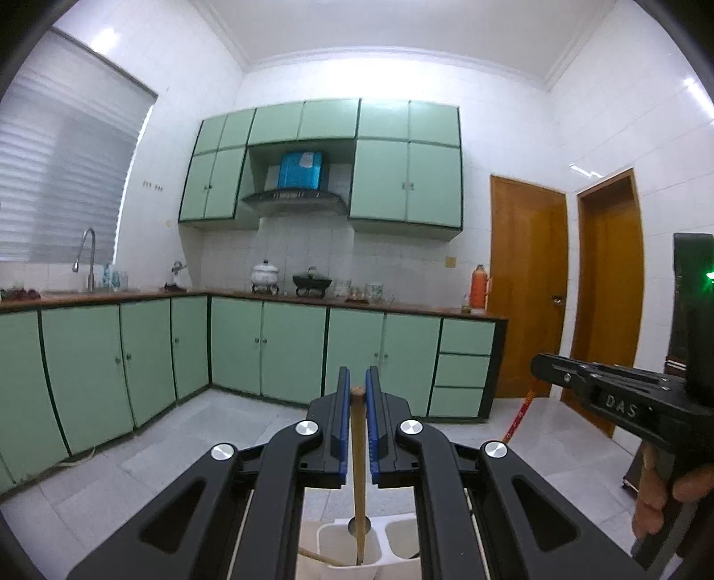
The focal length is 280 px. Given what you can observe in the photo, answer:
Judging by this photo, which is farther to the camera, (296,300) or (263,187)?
(263,187)

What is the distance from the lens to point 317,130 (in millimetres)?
1789

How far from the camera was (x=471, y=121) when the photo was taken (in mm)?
2053

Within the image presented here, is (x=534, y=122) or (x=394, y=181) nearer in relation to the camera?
(x=394, y=181)

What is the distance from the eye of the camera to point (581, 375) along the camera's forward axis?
119 millimetres

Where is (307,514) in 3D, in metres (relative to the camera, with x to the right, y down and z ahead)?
(-0.203, 0.865, 0.862)

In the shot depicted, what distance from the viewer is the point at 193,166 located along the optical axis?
1933 millimetres

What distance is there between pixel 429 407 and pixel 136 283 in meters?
2.344

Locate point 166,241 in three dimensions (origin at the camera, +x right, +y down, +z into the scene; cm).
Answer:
(-162.7, -53.2, 187.4)

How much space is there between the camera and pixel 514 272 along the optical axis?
211.8 cm

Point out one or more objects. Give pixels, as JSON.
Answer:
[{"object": "white utensil holder", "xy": [330, 542]}, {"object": "plain wooden chopstick", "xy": [359, 468]}, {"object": "spoon", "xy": [357, 526]}, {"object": "wooden stick", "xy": [312, 555]}]

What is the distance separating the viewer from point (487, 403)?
5.503ft

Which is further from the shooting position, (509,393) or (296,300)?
(509,393)

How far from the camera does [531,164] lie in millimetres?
2015

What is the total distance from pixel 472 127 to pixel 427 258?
1420 mm

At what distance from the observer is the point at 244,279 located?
2.396 metres

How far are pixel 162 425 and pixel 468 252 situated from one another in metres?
2.601

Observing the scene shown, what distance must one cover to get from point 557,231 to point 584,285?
22.61 inches
